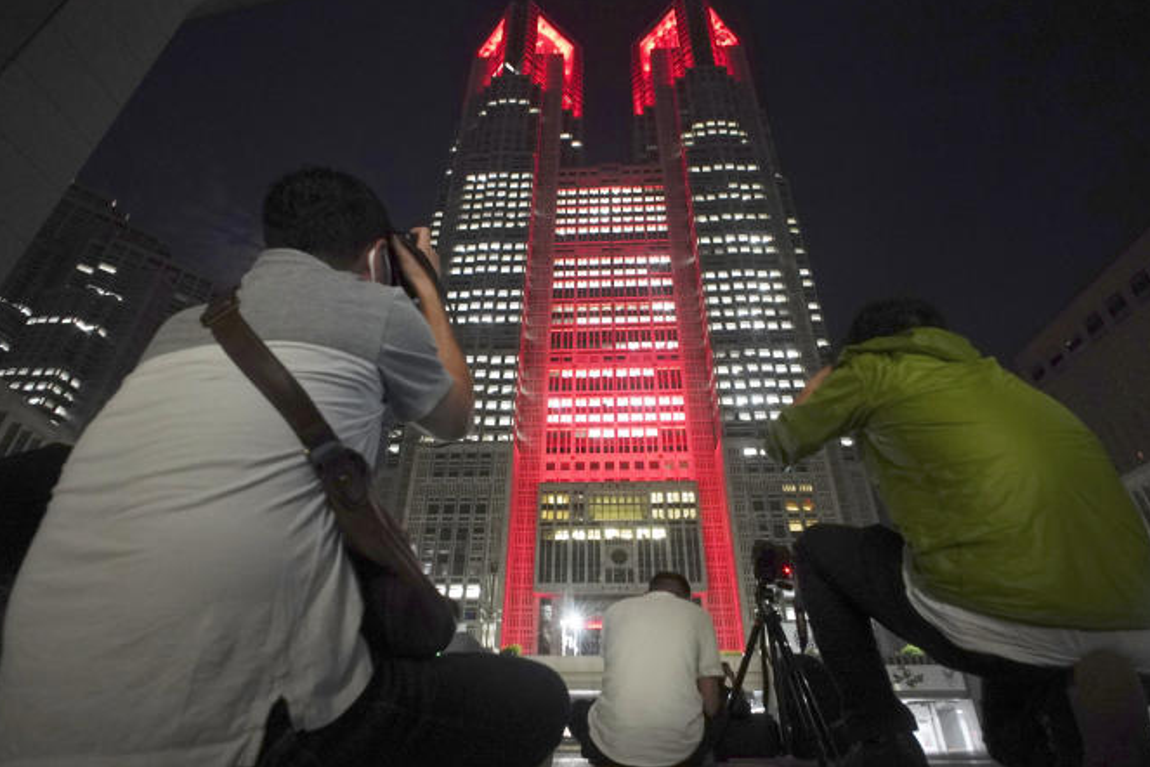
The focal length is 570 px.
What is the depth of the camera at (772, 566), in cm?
311.1
